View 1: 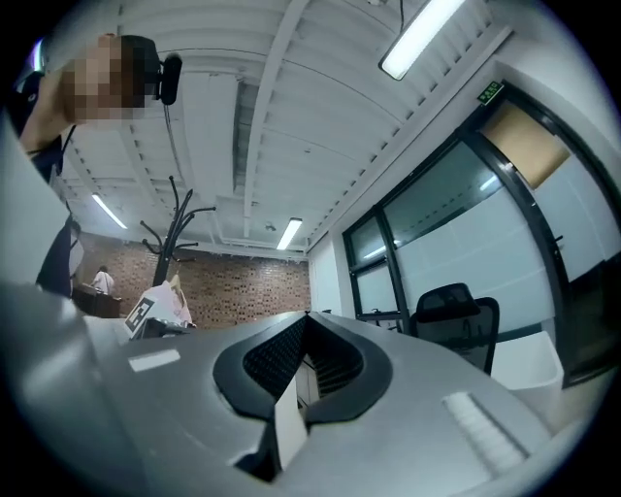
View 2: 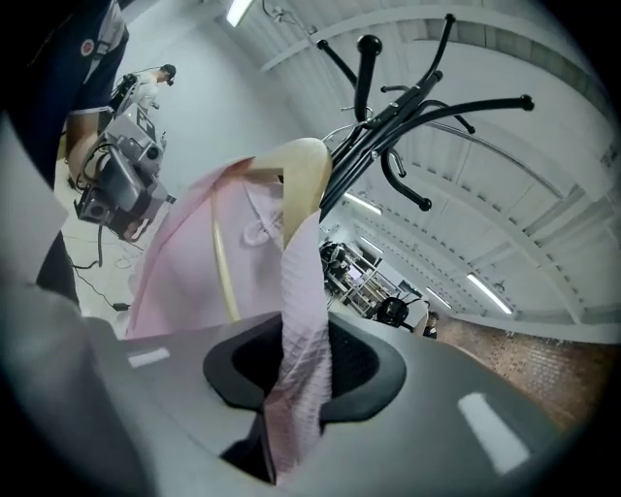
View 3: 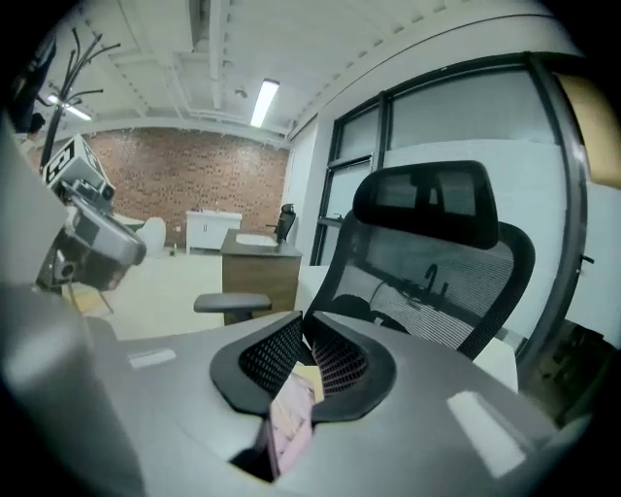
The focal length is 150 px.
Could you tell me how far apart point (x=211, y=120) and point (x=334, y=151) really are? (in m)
about 2.49 m
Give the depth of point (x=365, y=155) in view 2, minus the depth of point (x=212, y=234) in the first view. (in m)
-2.31 m
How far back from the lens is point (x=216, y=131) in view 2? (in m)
about 1.81 m
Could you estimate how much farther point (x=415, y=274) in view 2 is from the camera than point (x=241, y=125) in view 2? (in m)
about 2.09 m
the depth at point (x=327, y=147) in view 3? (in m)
about 2.00 m
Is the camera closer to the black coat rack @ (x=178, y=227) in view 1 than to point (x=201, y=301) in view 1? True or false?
true
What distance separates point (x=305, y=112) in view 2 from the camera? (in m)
about 2.28 m
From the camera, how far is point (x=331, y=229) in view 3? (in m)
about 2.14 m
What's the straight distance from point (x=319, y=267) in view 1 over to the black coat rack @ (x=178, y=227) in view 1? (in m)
about 2.84 m
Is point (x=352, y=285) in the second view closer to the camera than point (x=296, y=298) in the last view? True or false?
false
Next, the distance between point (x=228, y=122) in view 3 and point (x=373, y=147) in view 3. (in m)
about 2.75 m
